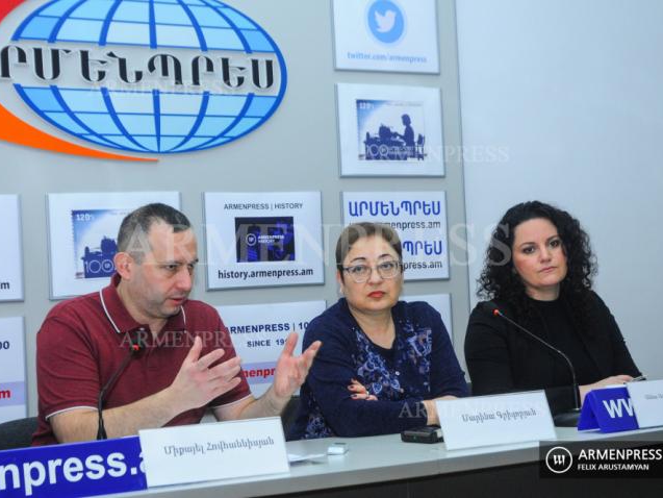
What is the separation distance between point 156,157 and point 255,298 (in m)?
0.67

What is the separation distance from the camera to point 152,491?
1337 mm

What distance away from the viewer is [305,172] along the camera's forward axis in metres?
3.07

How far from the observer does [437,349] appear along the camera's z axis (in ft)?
7.61

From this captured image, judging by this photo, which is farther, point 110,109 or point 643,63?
point 643,63

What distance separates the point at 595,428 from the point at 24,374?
192 cm

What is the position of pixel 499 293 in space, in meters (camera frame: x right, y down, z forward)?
(0.58, 0.15, 2.62)

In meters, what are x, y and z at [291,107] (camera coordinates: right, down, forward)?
(-0.16, -0.57, 3.06)

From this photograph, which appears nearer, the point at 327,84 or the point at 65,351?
the point at 65,351

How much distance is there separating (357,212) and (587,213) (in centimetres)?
116

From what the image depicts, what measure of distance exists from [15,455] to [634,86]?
10.8 ft

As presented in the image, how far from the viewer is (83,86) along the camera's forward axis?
2.77m

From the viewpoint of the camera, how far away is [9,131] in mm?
2675

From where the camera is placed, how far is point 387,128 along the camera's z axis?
126 inches

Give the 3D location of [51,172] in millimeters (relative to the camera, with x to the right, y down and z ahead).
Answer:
(-1018, -278, 2717)

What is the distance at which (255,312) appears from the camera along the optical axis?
2967 millimetres

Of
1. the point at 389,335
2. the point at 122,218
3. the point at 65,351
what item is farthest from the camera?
the point at 122,218

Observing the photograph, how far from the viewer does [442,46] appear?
10.8 feet

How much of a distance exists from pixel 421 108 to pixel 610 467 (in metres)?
1.93

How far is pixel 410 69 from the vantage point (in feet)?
10.7

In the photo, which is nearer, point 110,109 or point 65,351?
point 65,351

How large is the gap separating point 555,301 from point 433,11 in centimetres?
143

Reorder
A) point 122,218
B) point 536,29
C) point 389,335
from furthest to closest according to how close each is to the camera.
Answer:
point 536,29 > point 122,218 > point 389,335
